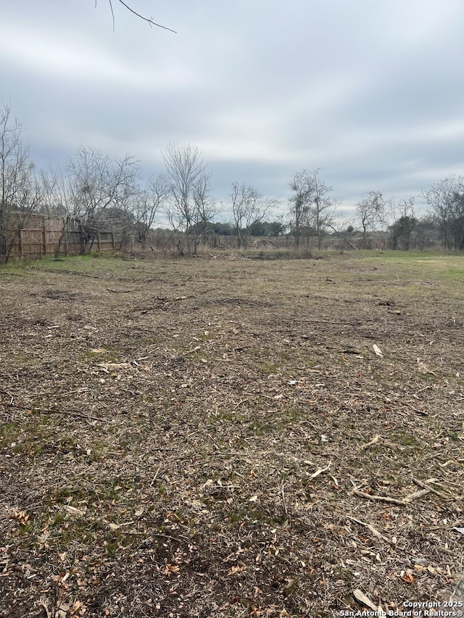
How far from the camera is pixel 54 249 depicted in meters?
16.1

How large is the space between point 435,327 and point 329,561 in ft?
15.1

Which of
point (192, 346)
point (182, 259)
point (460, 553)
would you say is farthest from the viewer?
point (182, 259)

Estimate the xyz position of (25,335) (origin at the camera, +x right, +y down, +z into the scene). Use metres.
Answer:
(-2.56, 0.33, 4.38)

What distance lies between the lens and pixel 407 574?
54.4 inches

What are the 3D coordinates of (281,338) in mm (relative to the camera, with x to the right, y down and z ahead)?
(636, 381, 4539)

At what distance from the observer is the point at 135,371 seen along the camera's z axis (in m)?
3.42

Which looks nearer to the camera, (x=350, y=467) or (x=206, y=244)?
(x=350, y=467)

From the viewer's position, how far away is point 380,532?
159 centimetres

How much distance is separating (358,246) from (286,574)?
2917cm

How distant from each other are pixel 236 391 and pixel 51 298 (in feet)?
16.9

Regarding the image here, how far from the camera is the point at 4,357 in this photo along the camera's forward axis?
365cm

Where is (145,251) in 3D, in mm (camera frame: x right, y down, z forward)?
(-5108, -3377, 20891)

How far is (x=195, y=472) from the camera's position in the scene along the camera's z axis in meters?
1.99

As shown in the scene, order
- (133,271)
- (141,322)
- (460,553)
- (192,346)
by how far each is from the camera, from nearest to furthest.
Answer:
(460,553) < (192,346) < (141,322) < (133,271)

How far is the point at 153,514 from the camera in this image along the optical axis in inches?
65.9

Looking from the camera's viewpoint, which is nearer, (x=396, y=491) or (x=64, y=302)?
(x=396, y=491)

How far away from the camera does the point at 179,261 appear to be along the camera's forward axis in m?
17.2

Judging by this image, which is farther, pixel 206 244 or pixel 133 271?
pixel 206 244

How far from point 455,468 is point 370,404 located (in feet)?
2.63

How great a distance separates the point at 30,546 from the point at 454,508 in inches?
76.7

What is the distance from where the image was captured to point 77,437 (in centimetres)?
229

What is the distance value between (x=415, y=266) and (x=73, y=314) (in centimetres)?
1394
